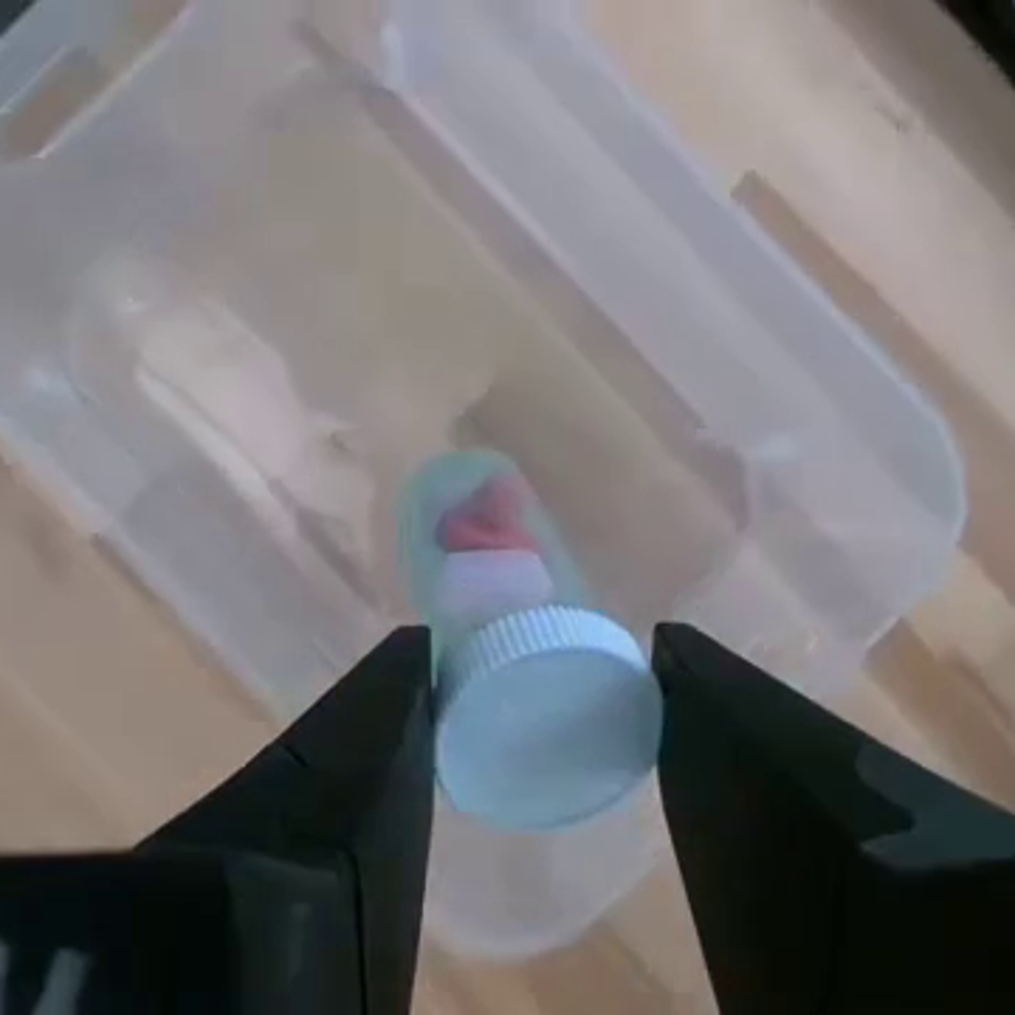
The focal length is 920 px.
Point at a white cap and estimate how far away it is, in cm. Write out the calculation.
Location: (545, 680)
Opposite edges: (549, 607), (549, 827)
Span in the image = 827 - 607 = 220 px
Actual span ≈ 2.4 cm
Depth = focal length × actual span / span in the image = 920 × 2.4 / 220 = 10.0 cm
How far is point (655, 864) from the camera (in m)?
0.246
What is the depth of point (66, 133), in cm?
24.0
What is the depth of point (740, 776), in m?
0.076
